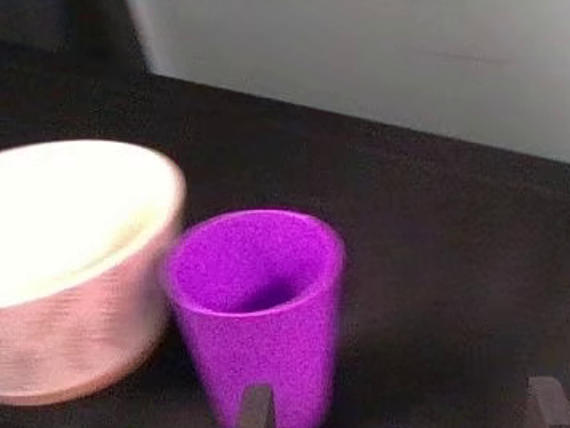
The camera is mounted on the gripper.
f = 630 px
Determine the distance from the spot at [412, 305] to the bowl near [13, 265]. Answer in centimeters. Reply in plain English.

21 cm

Along the viewing direction, how far away is the bowl near [13, 265] (centimeters)? Reply in plain English.

35 cm from the camera.

What distance separates the spot at [469, 382] from the spot at [277, 12] (centimeters)? Reply in plain English.

About 69 cm.

Need to know the nearer one: the spot at [412, 305] or the spot at [277, 12]. Reply in plain English.

The spot at [412, 305] is closest.

At what distance from the camera does the spot at [442, 71] appear (centimeters)? Reply in plain English.

I'd estimate 78 cm.

Which has the lower depth value, the spot at [484, 252] or the spot at [469, 382]? Reply in plain English.

The closer one is the spot at [469, 382].

Is the spot at [409, 226] in front of the spot at [525, 50], as seen from the camera? Return a boolean.

True

